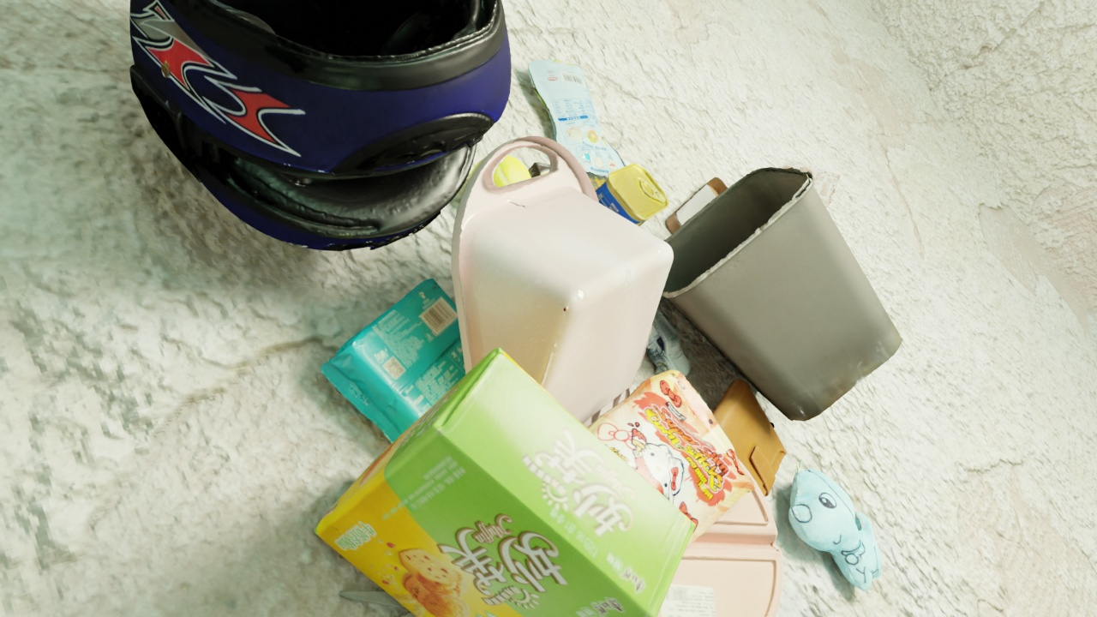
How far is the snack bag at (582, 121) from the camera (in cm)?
99.1
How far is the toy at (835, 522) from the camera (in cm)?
88.1
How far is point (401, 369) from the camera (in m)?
0.611
